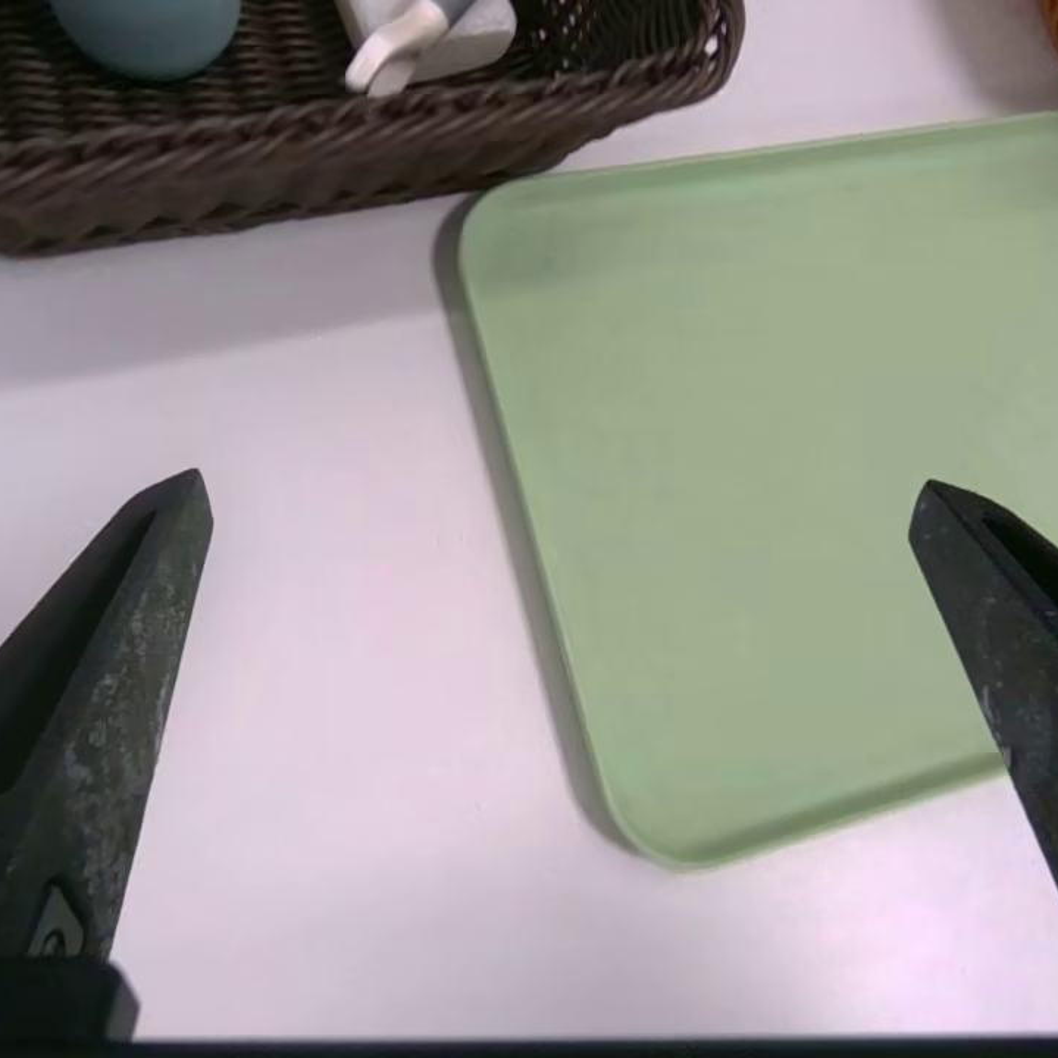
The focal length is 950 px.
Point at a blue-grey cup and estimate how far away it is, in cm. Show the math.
Pixel: (137, 53)
Endpoints: (72, 39), (231, 39)
Apparent size = 231 - 72 = 159 px
True size ≈ 5.5 cm
Distance from the camera = focal length · true size / apparent size = 950 · 5.5 / 159 = 32.9 cm
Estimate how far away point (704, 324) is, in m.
0.388
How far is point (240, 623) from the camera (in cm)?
33.0
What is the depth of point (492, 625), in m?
0.345
